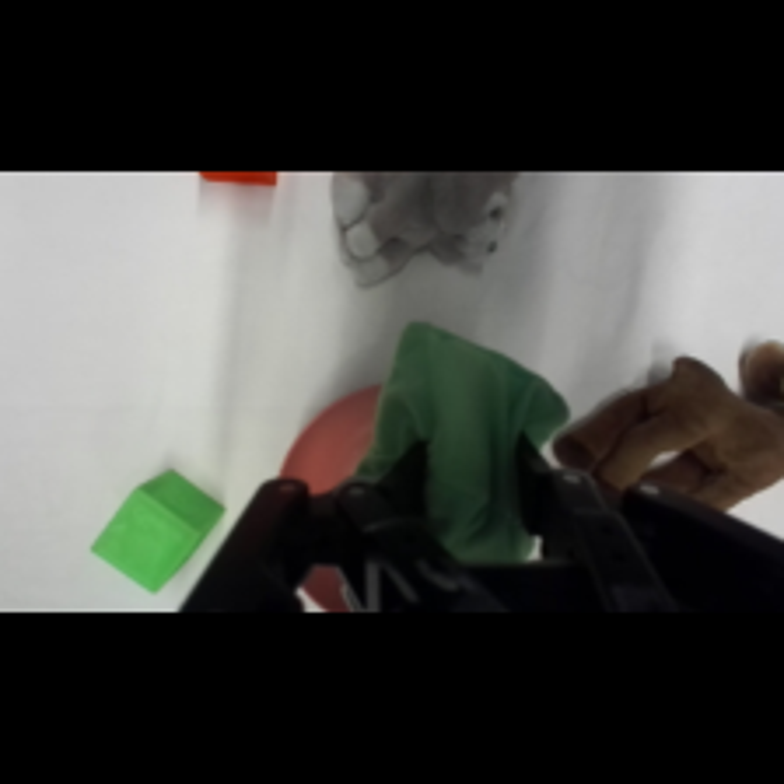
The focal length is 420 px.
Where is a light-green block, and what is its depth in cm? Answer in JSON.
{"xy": [155, 533], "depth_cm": 29.8}
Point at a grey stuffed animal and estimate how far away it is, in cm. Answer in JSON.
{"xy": [386, 218], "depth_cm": 27.8}
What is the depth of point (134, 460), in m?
0.34
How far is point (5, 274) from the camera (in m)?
0.33
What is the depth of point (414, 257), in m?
0.33
